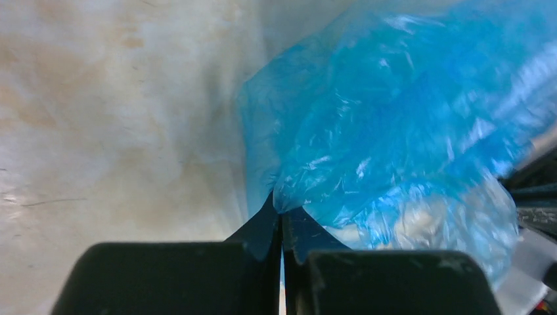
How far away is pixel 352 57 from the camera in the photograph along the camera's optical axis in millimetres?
155

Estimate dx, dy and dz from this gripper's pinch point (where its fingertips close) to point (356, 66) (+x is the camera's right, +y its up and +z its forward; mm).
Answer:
(40, 69, 6)

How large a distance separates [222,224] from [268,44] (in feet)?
0.33

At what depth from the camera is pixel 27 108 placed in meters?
0.10

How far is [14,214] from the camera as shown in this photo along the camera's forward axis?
0.11 metres

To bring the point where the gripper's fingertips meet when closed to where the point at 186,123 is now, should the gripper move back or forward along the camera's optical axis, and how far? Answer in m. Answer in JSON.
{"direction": "back", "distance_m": 0.019}

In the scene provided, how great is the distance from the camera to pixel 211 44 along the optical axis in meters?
0.12

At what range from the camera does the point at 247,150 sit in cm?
15.2

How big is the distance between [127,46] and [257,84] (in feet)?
0.19

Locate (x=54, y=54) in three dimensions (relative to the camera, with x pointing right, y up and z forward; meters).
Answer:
(-0.080, 0.036, 0.098)

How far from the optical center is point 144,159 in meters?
0.13

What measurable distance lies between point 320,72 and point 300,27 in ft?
0.08

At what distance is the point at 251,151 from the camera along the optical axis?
0.15 meters

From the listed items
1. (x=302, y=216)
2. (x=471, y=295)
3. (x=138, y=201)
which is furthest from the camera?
(x=138, y=201)

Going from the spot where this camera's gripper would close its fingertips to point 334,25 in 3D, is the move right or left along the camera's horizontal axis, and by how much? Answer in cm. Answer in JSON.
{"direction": "right", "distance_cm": 2.7}

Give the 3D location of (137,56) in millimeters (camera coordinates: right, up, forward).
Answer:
(-58, 40, 111)

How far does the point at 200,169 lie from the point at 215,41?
0.06 m

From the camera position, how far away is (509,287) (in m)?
0.56

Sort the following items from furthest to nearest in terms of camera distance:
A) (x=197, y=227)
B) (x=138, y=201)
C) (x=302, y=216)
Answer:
(x=197, y=227) > (x=138, y=201) > (x=302, y=216)

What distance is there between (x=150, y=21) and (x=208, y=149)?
60mm

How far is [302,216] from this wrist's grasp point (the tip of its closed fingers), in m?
0.05

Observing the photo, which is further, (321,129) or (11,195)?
(321,129)

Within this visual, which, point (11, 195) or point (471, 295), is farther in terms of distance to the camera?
point (11, 195)

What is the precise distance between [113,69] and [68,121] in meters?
0.03

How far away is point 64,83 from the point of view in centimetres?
10.3

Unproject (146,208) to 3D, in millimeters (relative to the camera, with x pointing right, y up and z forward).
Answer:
(-66, -24, 135)

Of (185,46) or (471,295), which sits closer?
(471,295)
